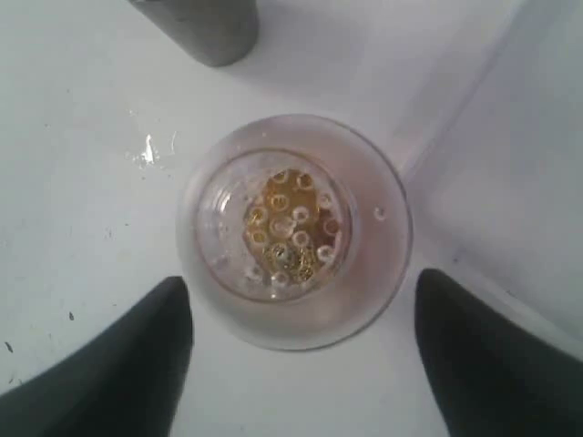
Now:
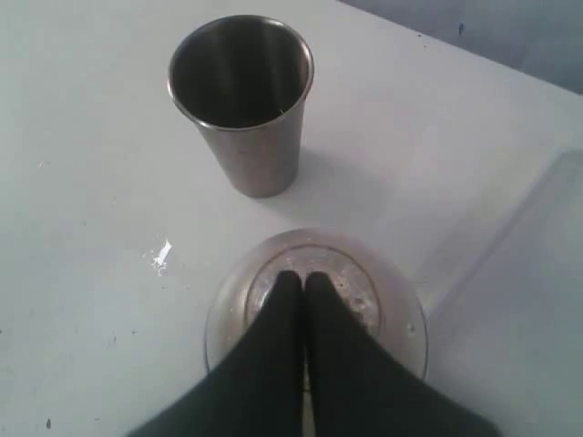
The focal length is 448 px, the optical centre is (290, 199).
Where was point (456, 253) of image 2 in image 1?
[438, 95]
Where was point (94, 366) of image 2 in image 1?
[95, 259]
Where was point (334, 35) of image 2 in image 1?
out of view
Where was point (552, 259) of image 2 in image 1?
[540, 84]
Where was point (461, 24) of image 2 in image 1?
out of view
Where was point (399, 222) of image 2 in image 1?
[376, 70]
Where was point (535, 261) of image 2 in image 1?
[521, 90]
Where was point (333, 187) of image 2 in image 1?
[301, 39]
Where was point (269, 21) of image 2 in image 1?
out of view
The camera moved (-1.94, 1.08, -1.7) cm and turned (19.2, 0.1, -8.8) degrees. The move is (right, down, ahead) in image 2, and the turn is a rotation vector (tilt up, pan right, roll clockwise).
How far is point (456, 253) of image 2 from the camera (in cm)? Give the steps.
Same point in image 1: (438, 95)
Lens distortion: small
With the camera's turn undone = (438, 95) rotated by (-19.2, -0.1, 8.8) degrees = (438, 270)
Parallax in x = 438 - 456 = -18 px
Pixels from centre = 438 - 290 = 148 px
Depth = (focal length * move right - pixels from centre * move ahead) / parallax = (448 * (-1.94) - 148 * (-1.7)) / (-18) = (-869.12 - (-251.6)) / (-18) = -617.52 / (-18) = 34.3 cm
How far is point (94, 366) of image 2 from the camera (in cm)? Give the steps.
Same point in image 1: (95, 259)
Lens distortion: small
With the camera's turn undone = (95, 259) rotated by (-19.2, -0.1, 8.8) degrees = (55, 389)
Parallax in x = 55 - 94 = -39 px
Pixels from centre = 55 - 290 = -235 px
Depth = (focal length * move right - pixels from centre * move ahead) / parallax = (448 * (-1.94) - (-235) * (-1.7)) / (-39) = (-869.12 - 399.5) / (-39) = -1268.62 / (-39) = 32.5 cm
